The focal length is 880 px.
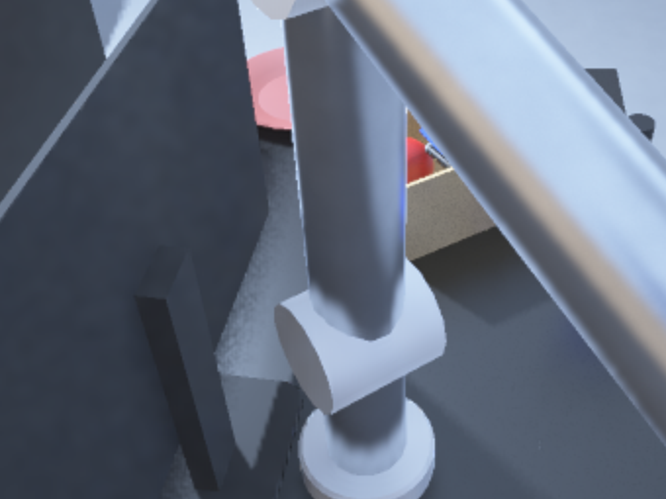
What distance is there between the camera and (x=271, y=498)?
85.2 cm

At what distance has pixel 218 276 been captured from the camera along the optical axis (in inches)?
34.54

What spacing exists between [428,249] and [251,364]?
0.26m

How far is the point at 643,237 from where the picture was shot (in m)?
0.34

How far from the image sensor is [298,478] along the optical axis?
2.875ft

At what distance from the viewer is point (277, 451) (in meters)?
0.89

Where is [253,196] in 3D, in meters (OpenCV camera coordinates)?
(-0.086, -0.058, 0.969)

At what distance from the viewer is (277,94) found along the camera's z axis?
4.437 feet

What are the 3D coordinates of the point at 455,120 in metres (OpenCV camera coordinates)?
(0.055, -0.058, 0.395)

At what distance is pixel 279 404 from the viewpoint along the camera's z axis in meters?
0.93

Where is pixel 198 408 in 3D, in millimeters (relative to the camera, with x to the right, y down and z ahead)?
(-114, 136, 776)

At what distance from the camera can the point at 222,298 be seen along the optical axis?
2.941 feet

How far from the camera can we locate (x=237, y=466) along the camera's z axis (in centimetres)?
88.0
